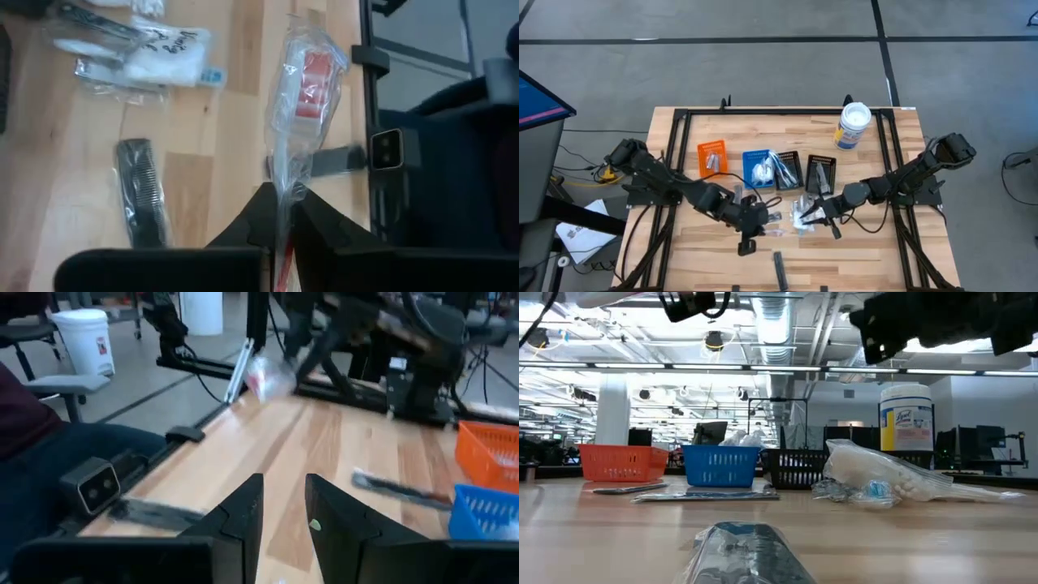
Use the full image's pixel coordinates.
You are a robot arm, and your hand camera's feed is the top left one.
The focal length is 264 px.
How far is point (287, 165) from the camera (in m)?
0.094
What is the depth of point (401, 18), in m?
1.655
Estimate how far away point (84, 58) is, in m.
0.249
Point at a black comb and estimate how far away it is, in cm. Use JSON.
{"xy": [142, 190], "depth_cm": 24.2}
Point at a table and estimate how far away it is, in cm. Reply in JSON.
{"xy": [218, 122], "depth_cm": 27.8}
